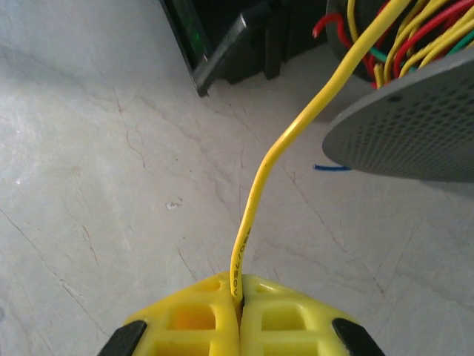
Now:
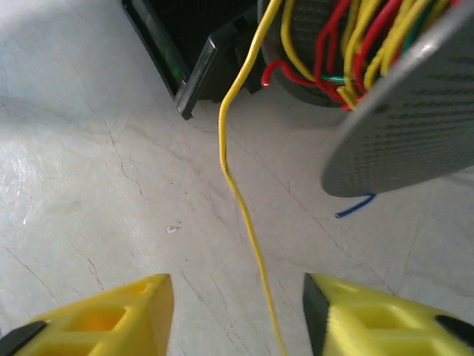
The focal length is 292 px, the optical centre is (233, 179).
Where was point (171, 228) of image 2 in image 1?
[171, 204]
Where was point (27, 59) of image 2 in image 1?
[34, 11]
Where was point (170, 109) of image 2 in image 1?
[183, 84]
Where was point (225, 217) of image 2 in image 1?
[227, 200]
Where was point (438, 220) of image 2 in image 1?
[432, 226]
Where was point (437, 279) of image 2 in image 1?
[424, 282]
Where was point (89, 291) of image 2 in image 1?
[81, 258]
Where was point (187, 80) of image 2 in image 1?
[208, 56]
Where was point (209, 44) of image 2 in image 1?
[240, 21]
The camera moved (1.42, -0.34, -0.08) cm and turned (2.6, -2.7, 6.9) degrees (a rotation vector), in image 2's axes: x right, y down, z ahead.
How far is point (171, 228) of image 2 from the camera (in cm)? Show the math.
Same point in image 1: (171, 204)
Lens distortion: small
With the camera's turn undone = (171, 204) rotated by (-2.6, 2.7, -6.9) degrees = (189, 224)
Parallax in x = 189 - 171 = 18 px
Pixels from centre = 189 - 233 = -44 px
Depth = (focal length · move right - pixels from centre · move ahead) / parallax = (292 · 1.42 - (-44) · (-0.08)) / 18 = (414.64 - 3.52) / 18 = 411.12 / 18 = 22.8 cm
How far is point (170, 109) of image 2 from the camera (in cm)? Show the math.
Same point in image 1: (183, 84)
Lens distortion: small
With the camera's turn undone = (183, 84) rotated by (-2.6, 2.7, -6.9) degrees = (188, 105)
Parallax in x = 188 - 170 = 18 px
Pixels from centre = 188 - 233 = -45 px
Depth = (focal length · move right - pixels from centre · move ahead) / parallax = (292 · 1.42 - (-45) · (-0.08)) / 18 = (414.64 - 3.6) / 18 = 411.04 / 18 = 22.8 cm
